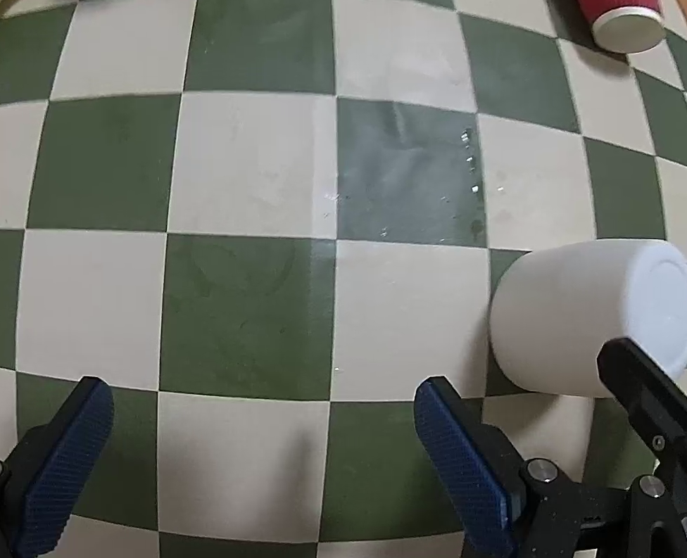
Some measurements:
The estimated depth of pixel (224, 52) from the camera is 7.8 inches.
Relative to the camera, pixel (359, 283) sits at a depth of 7.8 inches.
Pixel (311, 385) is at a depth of 7.5 inches.
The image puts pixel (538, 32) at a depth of 9.3 inches.
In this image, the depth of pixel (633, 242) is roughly 5.4 inches.
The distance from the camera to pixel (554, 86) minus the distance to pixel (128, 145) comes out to 1.8 inches.
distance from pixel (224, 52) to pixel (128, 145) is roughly 2.8 inches
